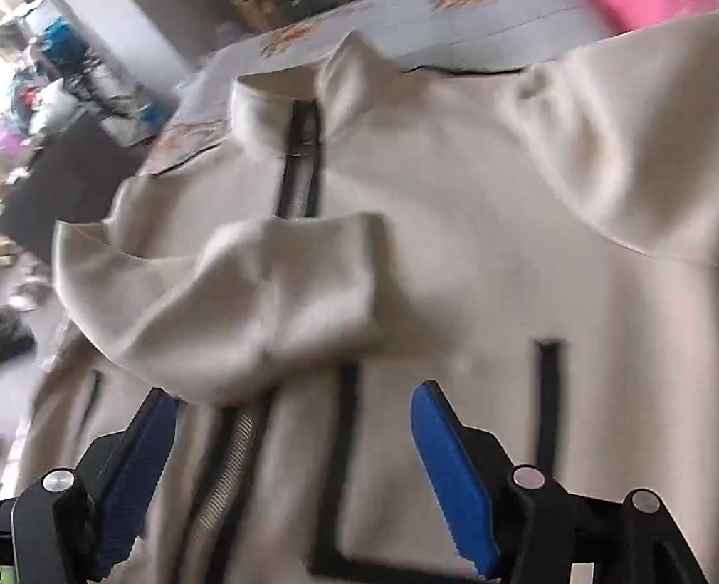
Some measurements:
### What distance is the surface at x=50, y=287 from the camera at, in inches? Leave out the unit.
58.5

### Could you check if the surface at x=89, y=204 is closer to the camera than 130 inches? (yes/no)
yes

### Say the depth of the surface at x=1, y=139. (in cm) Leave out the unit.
125.2

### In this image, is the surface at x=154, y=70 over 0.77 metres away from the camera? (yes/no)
yes

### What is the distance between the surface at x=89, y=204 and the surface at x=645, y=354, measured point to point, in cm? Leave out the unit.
171.9

